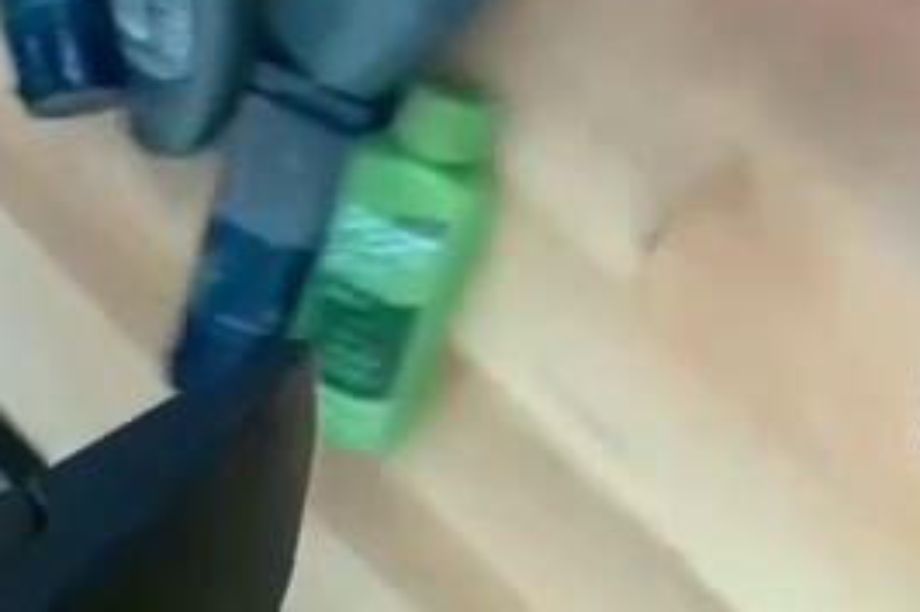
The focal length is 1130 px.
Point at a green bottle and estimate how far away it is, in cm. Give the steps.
Pixel: (420, 198)
Opposite edges: (326, 244), (460, 288)
Apparent size = √((460 - 326)² + (288 - 244)²) = 141 px
True size ≈ 3.5 cm
Depth = focal length · true size / apparent size = 1130 · 3.5 / 141 = 28.0 cm
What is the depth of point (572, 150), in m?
0.275
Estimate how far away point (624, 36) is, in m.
0.264
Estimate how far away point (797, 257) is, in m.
0.260
